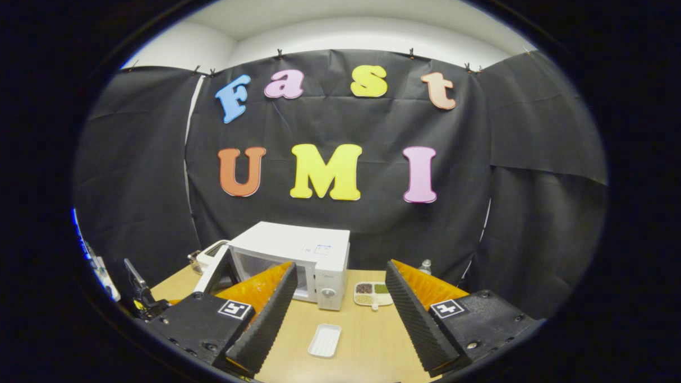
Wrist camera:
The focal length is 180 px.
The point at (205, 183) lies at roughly 36 inches from the camera.
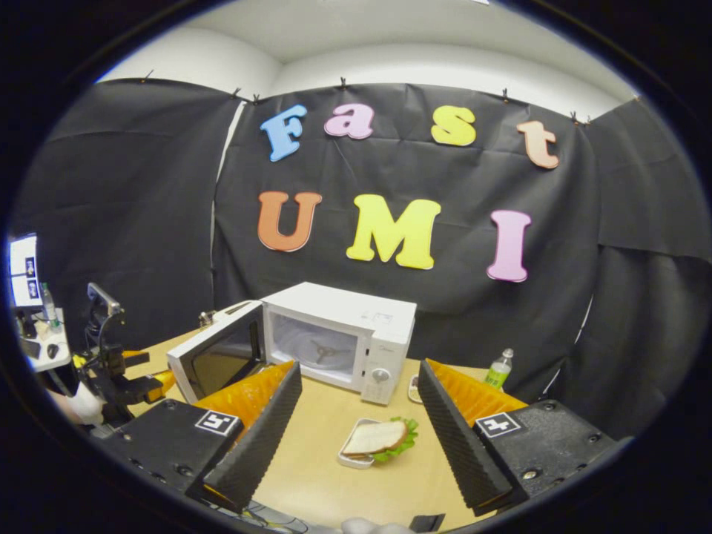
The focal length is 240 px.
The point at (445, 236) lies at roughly 34 inches from the camera.
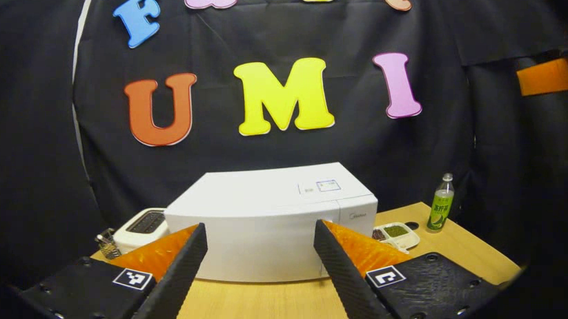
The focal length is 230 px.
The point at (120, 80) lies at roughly 24 inches from the camera.
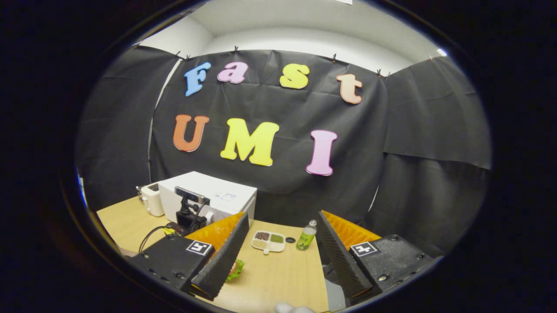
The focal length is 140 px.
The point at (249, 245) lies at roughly 21 inches from the camera.
